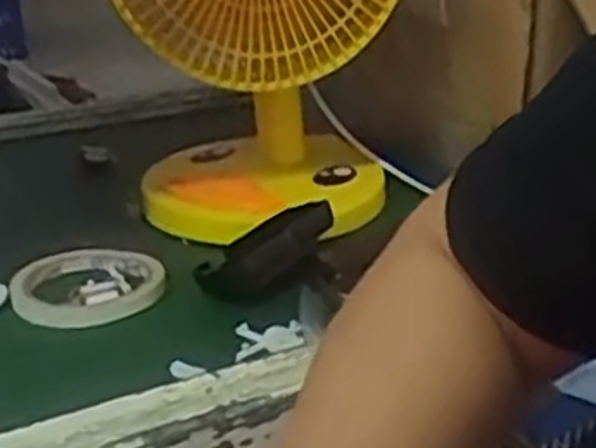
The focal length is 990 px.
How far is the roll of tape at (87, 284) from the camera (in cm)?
68.3
